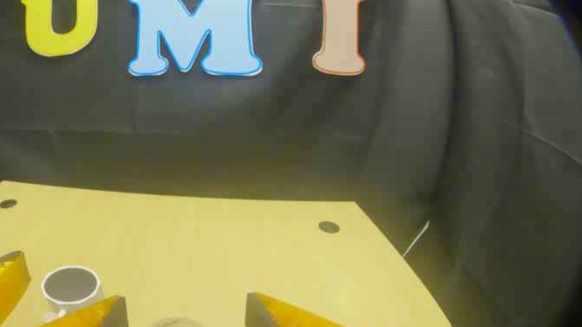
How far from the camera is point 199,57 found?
0.65 metres

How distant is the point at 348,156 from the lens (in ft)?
2.67

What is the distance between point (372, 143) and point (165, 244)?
2.065 ft

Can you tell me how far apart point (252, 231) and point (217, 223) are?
8.5cm

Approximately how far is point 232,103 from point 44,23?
0.68 meters

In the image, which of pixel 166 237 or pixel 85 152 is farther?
pixel 85 152

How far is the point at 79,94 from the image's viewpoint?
2.032ft

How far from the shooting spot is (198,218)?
2.035 feet

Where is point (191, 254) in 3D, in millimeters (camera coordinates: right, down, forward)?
(-181, 201, 487)

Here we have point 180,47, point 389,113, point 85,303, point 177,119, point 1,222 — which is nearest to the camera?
point 85,303

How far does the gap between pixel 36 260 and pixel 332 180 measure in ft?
2.58

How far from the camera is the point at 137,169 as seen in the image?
2.376 feet

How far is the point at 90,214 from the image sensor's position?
521mm

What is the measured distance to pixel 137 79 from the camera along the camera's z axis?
643mm

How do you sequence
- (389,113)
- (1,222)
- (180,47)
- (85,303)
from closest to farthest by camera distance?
(85,303) → (1,222) → (180,47) → (389,113)

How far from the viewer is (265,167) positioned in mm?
784

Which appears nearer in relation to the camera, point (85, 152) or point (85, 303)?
point (85, 303)

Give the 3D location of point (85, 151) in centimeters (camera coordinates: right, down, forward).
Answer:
(-61.1, -4.7, 67.7)

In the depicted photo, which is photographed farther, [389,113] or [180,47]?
[389,113]

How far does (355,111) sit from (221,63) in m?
0.39

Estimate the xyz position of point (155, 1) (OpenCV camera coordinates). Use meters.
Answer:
(-0.313, -0.510, 0.572)

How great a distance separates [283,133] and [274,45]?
26.5 centimetres

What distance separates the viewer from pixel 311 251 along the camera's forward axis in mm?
578
